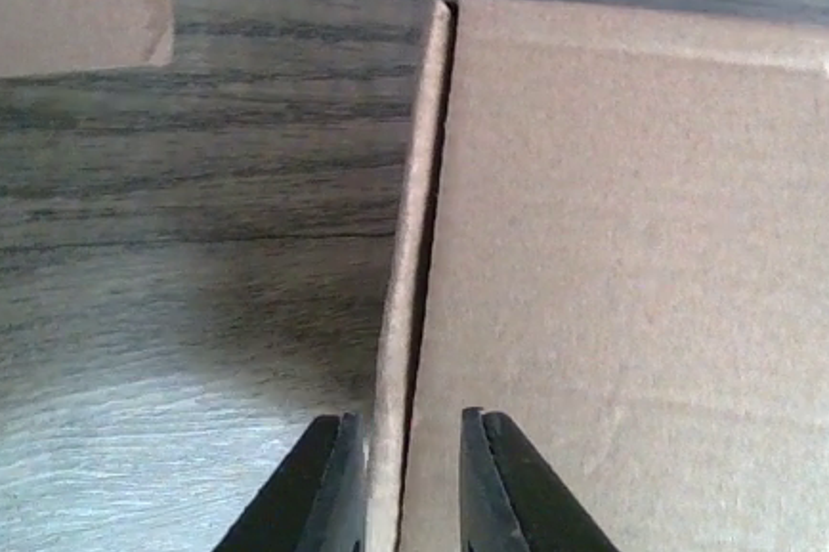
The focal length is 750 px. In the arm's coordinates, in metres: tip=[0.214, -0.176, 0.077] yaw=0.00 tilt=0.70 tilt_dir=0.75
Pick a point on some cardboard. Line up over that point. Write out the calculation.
Cardboard: at (703, 245)
Where the gripper would land: (385, 441)
Offset right in the picture ≈ 0.041 m
Offset up in the picture ≈ 0.026 m
Picture right, in the arm's axes = (cos(yaw), sin(yaw)) = (cos(0.00), sin(0.00)) = (1.000, 0.000)
Picture up, in the arm's axes = (-sin(yaw), cos(yaw)) = (0.000, 1.000)
Move = offset right × picture right + offset up × picture up = 0.041 × (1.000, 0.000) + 0.026 × (0.000, 1.000) = (0.041, 0.026) m
Goal = tip + move = (0.214, -0.176) + (0.041, 0.026) = (0.255, -0.150) m
Distance to move = √(0.041² + 0.026²) = 0.049 m
Lined up before moving (within 0.02 m)? 0.049 ≥ 0.02, so no
